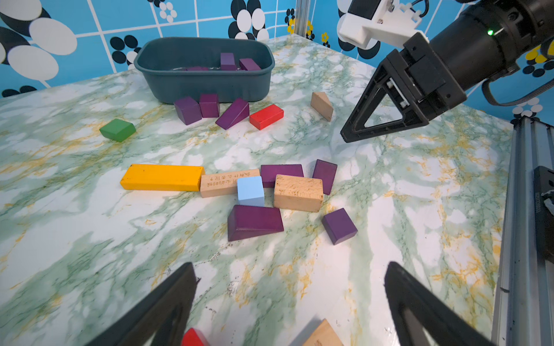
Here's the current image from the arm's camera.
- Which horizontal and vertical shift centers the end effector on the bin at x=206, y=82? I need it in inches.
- Left by 5.6 in, then up by 2.0 in.
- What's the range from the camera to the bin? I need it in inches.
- 13.5 in.
